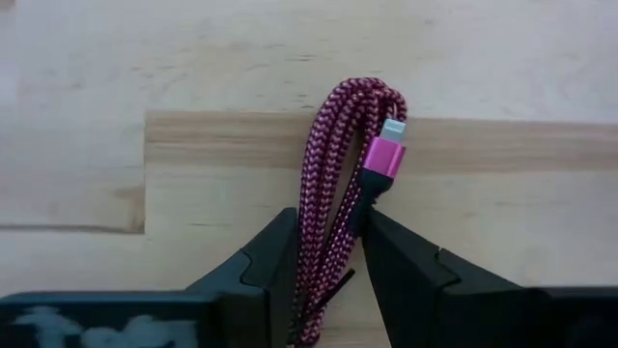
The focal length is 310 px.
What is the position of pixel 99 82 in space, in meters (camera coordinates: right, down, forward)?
(-0.070, -0.031, 0.106)

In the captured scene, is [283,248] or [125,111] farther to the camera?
[125,111]

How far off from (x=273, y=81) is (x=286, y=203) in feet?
0.136

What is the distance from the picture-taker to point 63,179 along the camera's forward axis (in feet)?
0.353

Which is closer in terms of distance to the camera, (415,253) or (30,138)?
(415,253)

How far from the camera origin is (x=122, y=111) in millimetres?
106

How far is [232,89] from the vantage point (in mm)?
106

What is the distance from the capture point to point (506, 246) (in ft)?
0.357

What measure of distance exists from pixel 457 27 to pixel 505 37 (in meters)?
0.017

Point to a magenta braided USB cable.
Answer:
(340, 145)

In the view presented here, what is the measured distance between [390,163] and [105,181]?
96mm

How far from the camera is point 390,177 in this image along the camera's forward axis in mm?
97

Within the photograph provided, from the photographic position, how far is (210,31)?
0.105 metres

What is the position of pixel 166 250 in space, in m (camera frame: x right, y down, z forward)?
(-0.049, 0.027, 0.109)

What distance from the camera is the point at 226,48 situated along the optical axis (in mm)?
105

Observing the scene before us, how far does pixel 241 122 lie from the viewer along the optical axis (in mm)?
107

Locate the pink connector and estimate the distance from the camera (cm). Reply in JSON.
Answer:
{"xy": [383, 154], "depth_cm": 9.6}

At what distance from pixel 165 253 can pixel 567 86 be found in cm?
15.0
